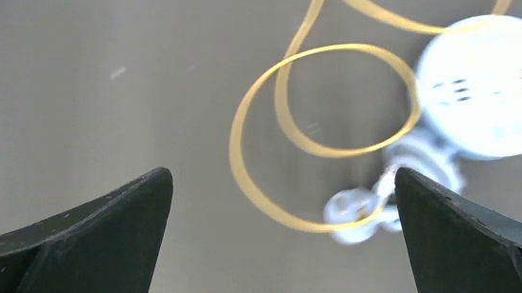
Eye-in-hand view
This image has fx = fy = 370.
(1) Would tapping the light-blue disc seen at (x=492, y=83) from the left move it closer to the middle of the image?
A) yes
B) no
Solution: B
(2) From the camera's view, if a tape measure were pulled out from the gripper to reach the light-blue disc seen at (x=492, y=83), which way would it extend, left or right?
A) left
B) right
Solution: B
